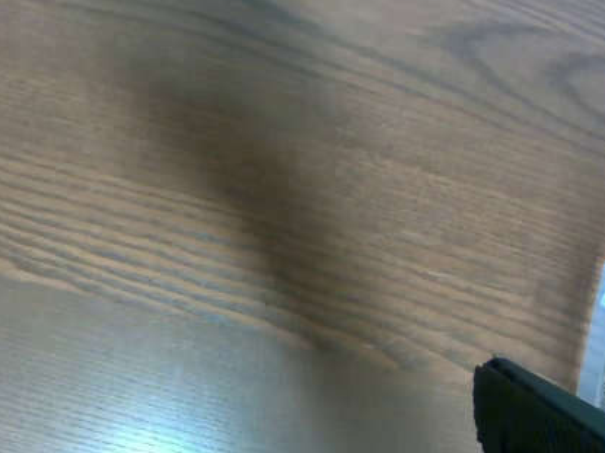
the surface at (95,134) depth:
310 millimetres.
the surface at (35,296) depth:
286 millimetres.
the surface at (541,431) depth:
76 millimetres.
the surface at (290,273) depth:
327 millimetres.
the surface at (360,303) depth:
336 millimetres.
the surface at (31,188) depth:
294 millimetres.
